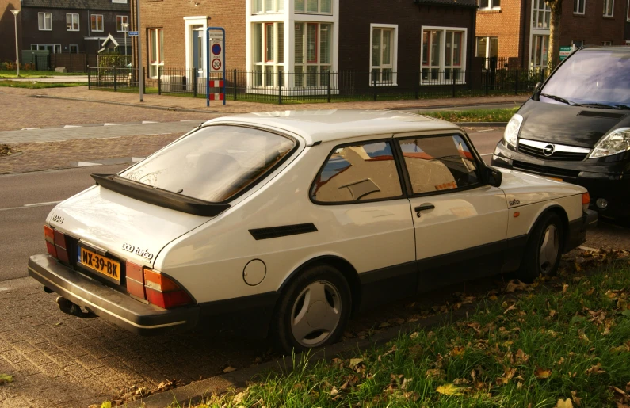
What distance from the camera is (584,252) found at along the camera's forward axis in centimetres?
782

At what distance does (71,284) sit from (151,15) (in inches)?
1328

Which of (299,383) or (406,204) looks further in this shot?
(406,204)

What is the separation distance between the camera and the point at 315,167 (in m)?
4.80

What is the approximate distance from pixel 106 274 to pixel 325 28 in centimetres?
2807

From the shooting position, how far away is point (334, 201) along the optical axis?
4863 mm

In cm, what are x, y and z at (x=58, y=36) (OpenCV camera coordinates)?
(-2416, -1573, 7131)

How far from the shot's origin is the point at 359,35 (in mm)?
32438

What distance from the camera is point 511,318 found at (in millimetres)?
5145

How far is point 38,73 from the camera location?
5884 cm

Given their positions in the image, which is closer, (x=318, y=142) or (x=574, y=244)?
(x=318, y=142)

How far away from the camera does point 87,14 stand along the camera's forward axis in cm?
7219

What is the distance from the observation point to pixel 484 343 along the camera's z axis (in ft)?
15.1

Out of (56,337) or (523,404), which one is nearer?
(523,404)

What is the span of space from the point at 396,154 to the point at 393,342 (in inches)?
54.0

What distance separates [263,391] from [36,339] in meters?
2.11

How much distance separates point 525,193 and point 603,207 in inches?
104

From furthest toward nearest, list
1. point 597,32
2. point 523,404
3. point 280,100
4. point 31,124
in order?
point 597,32, point 280,100, point 31,124, point 523,404

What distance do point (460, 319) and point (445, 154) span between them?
1.27 m

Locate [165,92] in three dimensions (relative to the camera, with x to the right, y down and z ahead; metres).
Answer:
(-6.66, -4.97, 33.69)

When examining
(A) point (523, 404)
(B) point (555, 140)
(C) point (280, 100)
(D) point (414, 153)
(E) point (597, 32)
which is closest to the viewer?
(A) point (523, 404)

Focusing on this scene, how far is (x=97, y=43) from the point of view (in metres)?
72.6

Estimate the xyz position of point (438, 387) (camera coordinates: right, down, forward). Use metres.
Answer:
(0.64, 0.95, 3.92)
